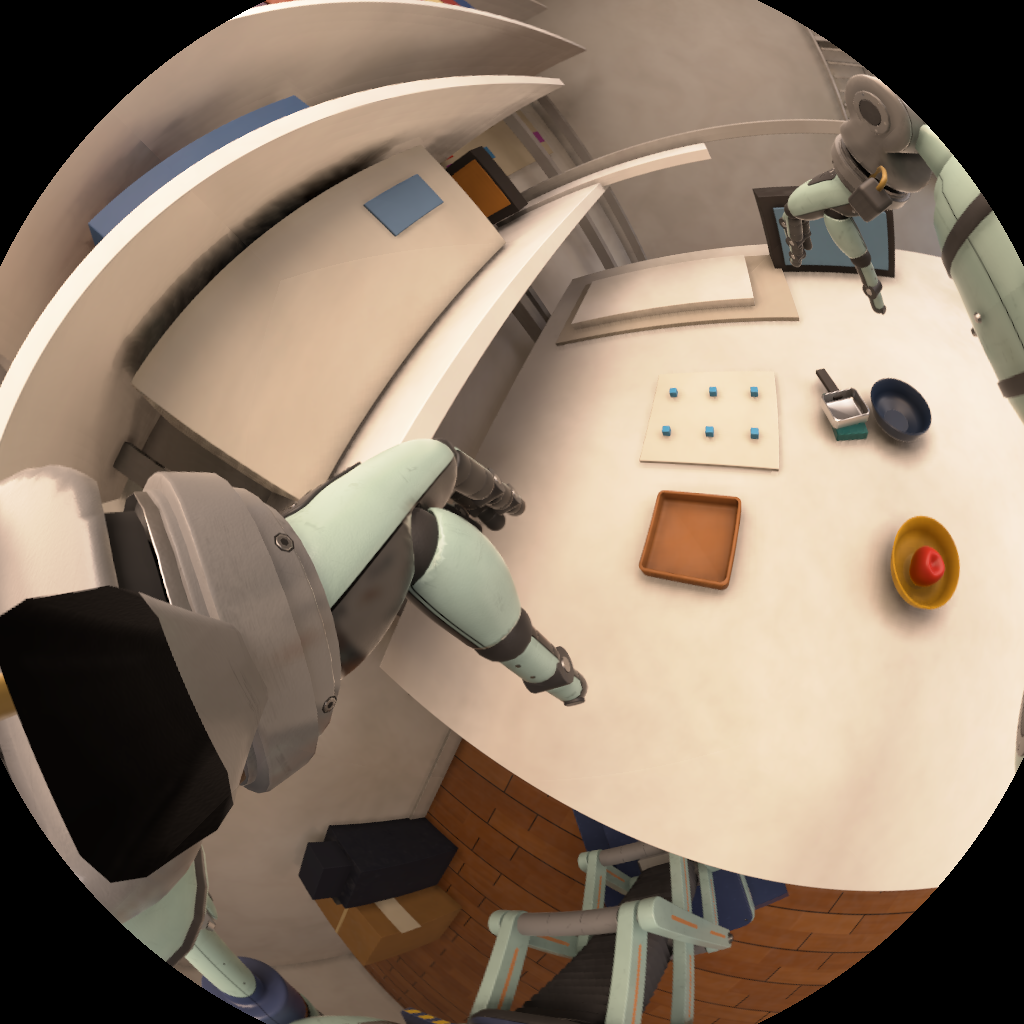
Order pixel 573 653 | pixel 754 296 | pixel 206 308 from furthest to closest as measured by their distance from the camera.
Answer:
1. pixel 754 296
2. pixel 573 653
3. pixel 206 308

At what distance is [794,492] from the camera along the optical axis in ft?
1.229

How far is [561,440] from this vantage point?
0.698m

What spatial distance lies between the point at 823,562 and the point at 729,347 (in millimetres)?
470

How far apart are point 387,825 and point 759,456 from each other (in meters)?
1.731

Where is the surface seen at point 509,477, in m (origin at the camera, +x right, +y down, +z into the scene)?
(-0.005, -0.074, 0.736)

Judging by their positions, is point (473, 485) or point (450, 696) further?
point (450, 696)

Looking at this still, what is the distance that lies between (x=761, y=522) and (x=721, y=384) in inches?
11.08

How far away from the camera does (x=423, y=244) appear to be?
42.8 centimetres

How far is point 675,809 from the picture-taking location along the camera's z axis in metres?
0.275

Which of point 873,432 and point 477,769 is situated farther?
point 477,769

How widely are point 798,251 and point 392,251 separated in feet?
1.758

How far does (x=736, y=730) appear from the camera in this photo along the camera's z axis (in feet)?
0.951

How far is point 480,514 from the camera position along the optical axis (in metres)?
0.216

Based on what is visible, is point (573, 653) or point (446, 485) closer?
point (446, 485)

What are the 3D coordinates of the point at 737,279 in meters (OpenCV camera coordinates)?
(0.549, -0.566, 0.568)

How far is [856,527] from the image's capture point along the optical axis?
29.4cm

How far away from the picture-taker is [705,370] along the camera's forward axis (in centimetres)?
56.2

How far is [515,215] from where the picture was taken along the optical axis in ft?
2.444

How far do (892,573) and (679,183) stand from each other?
8.439 feet

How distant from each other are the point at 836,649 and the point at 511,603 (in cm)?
44.3

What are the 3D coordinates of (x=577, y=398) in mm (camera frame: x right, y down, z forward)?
(148, -256, 734)

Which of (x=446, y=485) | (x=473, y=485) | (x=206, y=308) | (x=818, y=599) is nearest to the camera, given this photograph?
(x=446, y=485)
